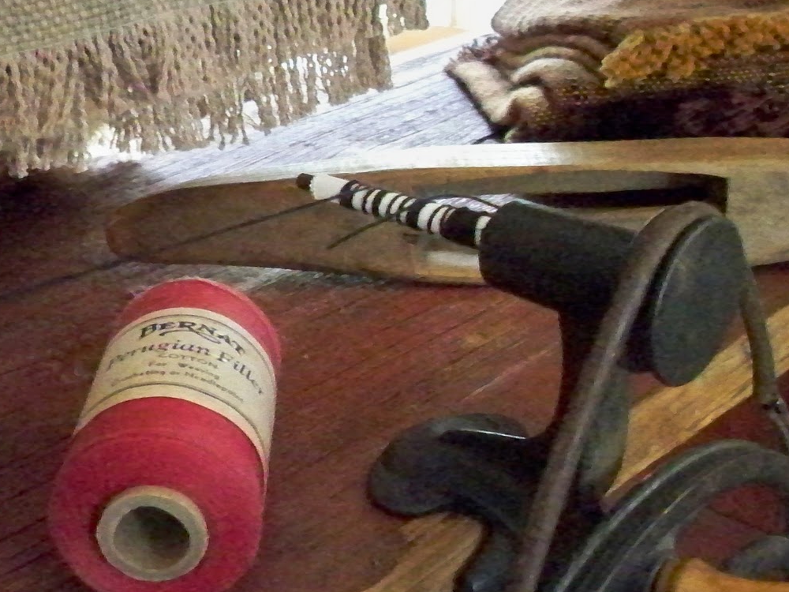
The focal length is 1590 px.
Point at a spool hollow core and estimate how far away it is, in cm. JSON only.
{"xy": [153, 533], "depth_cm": 60.8}
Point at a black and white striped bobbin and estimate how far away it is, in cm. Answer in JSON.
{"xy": [401, 207], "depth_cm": 67.7}
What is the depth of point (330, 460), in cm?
70.0
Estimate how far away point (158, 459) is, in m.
0.571
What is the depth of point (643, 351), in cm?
57.1
